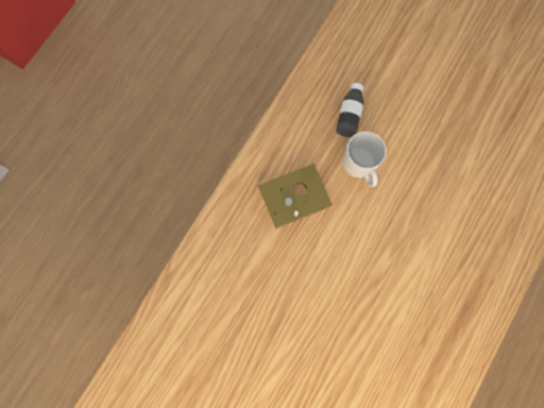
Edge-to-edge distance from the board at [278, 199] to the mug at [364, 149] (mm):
63
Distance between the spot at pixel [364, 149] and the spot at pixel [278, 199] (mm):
239
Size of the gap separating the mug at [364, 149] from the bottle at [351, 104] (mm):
19
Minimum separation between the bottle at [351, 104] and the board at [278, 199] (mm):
94
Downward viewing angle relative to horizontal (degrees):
78
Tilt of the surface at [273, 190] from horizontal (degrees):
0
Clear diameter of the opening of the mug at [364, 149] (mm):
81
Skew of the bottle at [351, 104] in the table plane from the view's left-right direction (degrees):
75
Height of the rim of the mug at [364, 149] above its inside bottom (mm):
90
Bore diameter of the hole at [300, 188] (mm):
33
